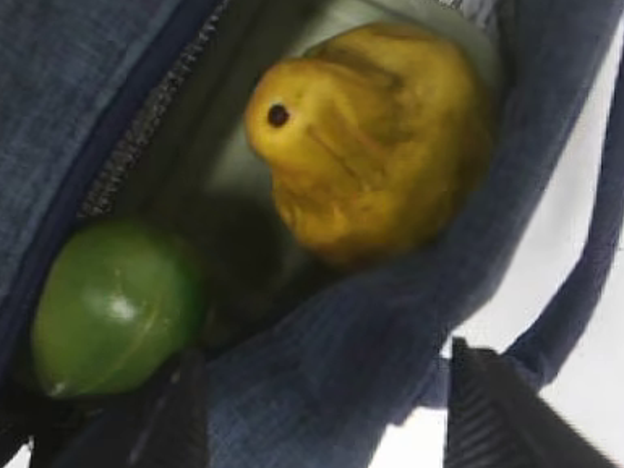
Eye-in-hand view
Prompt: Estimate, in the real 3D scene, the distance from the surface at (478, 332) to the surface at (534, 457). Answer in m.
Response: about 0.251 metres

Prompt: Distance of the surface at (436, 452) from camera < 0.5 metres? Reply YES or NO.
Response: YES

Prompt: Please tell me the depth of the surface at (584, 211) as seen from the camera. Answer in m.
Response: about 0.339 metres

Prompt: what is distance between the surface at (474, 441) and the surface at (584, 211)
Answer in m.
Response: about 0.256 metres

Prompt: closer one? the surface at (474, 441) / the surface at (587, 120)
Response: the surface at (474, 441)

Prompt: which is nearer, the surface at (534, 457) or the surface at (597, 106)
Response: the surface at (534, 457)

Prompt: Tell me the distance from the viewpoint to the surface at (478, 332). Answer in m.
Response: about 0.332 metres

